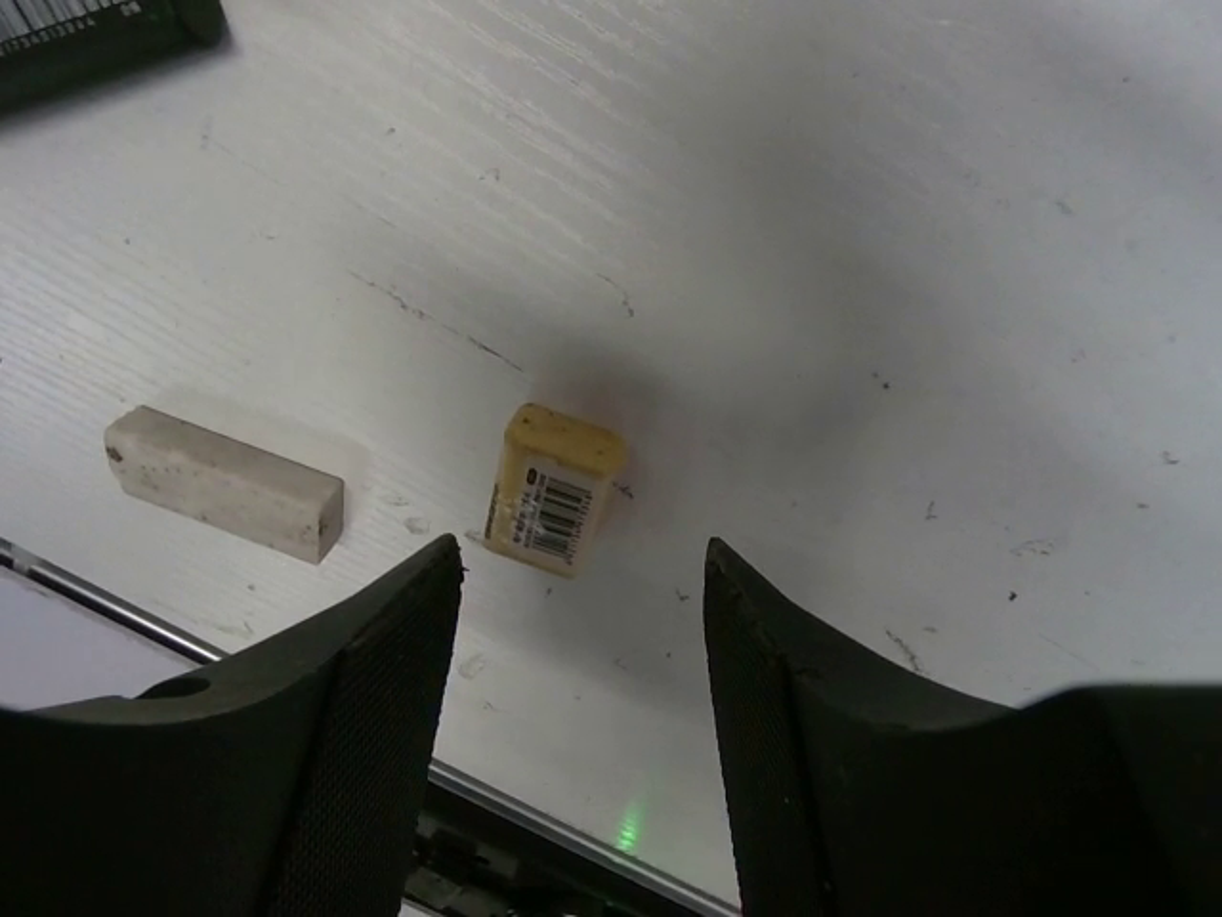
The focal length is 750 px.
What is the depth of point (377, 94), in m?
0.121
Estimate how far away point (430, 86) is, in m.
0.119
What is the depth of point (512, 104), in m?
0.118
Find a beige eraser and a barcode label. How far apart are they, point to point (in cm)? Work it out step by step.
Beige eraser: at (172, 463), depth ~ 17.2 cm
Barcode label: at (554, 511), depth ~ 15.0 cm
Offset across the image ~ 9.1 cm
Depth offset = 17.2 - 15.0 = 2.2 cm
Straight-line distance = sqrt(offset across the image**2 + depth offset**2) = sqrt(9.1**2 + 2.2**2) = 9.4 cm
